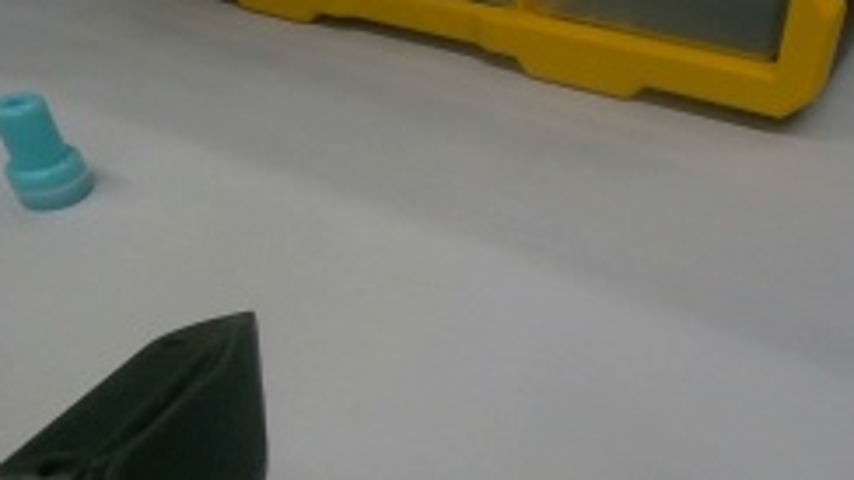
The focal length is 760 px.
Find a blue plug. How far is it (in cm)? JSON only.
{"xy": [47, 169], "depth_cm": 27.2}
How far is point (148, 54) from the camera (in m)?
0.385
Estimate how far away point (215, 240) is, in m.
0.262
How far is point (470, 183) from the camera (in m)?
0.286
